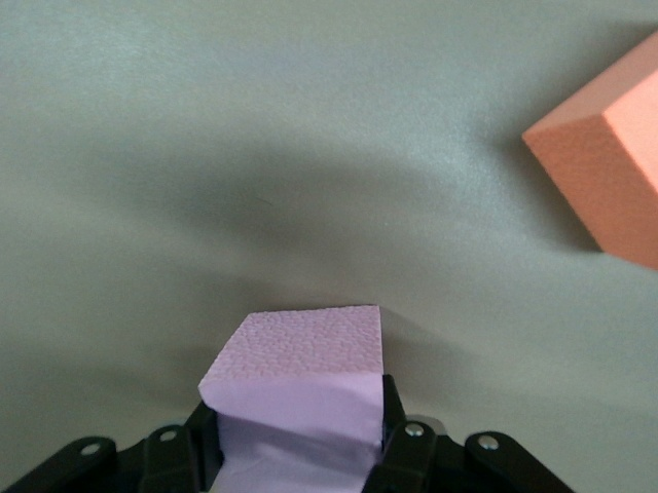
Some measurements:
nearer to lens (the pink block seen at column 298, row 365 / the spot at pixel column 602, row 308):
the pink block seen at column 298, row 365
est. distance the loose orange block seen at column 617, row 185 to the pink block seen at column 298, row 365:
10.6 cm
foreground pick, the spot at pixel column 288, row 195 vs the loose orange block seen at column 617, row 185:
the loose orange block seen at column 617, row 185
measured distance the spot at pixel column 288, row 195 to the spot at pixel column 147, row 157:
6.5 cm
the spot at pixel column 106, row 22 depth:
16.4 cm
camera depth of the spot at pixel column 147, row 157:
17.2 cm
